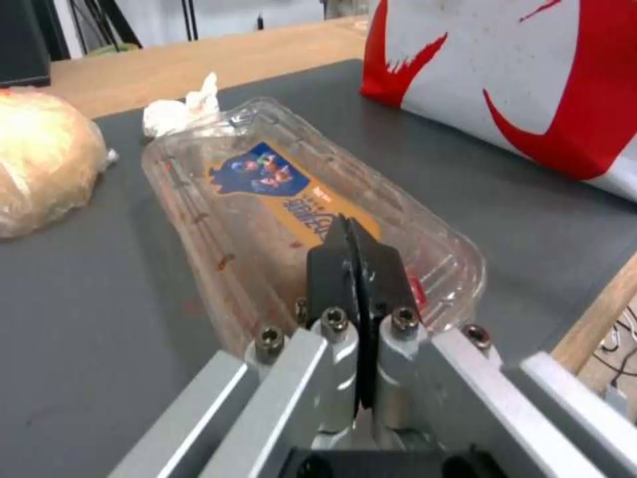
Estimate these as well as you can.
> which is deeper the spot at 505,45 or the spot at 377,71
Options: the spot at 505,45 | the spot at 377,71
the spot at 377,71
> Depth reading at the spot at 566,188?
Options: 0.14 m | 0.24 m
0.24 m
> Please report the distance between the lens and the spot at 77,284.
Options: 0.09 m | 0.05 m | 0.18 m
0.18 m
> The spot at 129,394 closer than the spot at 444,189?
Options: No | Yes
Yes
> Give the depth of the spot at 612,261 relative to the camera.
Options: 0.19 m | 0.08 m | 0.05 m | 0.12 m
0.19 m
